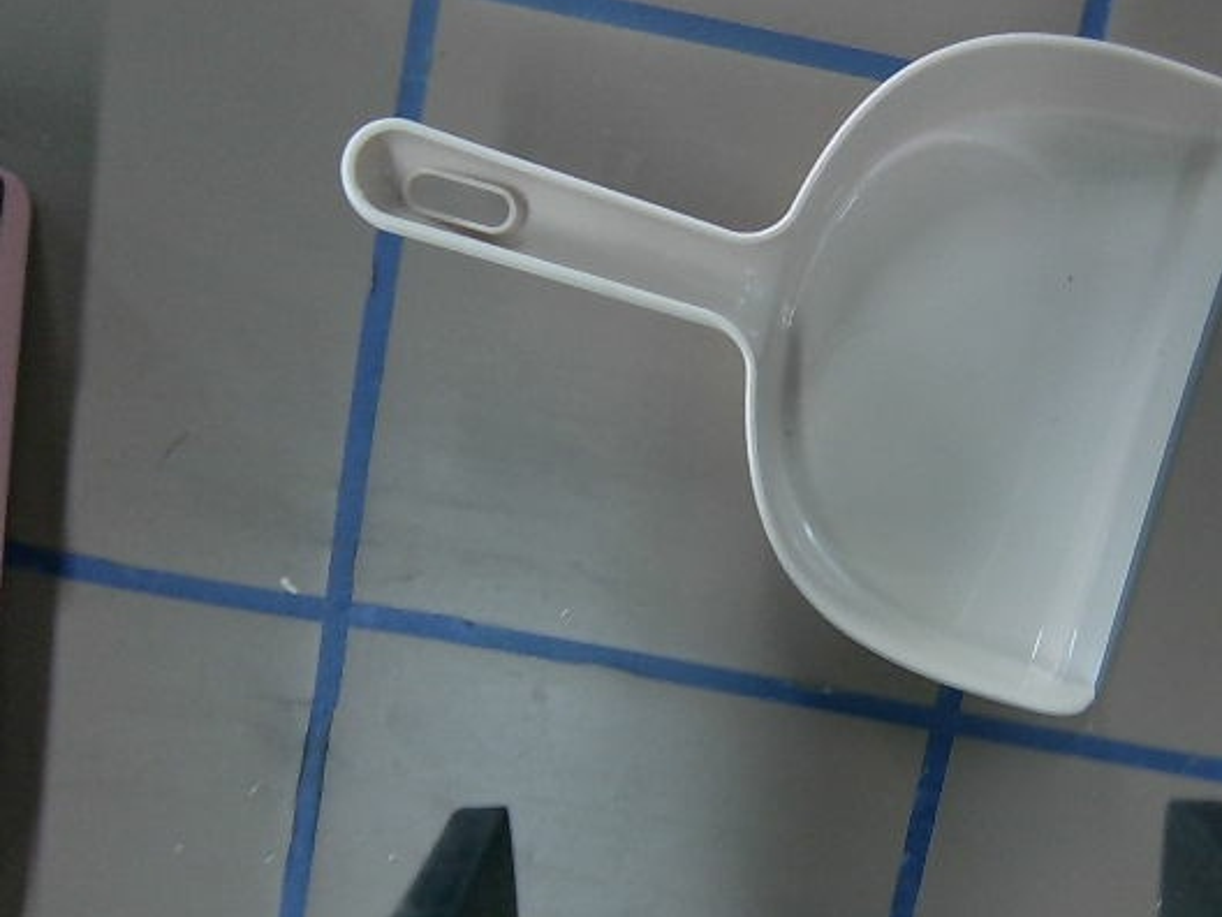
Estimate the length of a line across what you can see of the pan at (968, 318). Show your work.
Actual size ≈ 30.2 cm
Opposite edges: (345, 149), (1178, 410)
Apparent size = √((1178 - 345)² + (410 - 149)²) = 873 px
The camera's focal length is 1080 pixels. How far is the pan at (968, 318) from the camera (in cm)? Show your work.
Depth = focal length · actual size / apparent size = 1080 · 30.2 / 873 = 37.4 cm
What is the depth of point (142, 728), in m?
0.421
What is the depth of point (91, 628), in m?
0.416
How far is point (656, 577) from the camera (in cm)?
41.7
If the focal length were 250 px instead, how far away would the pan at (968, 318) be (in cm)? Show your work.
Depth = focal length · actual size / apparent size = 250 · 30.2 / 873 = 8.6 cm
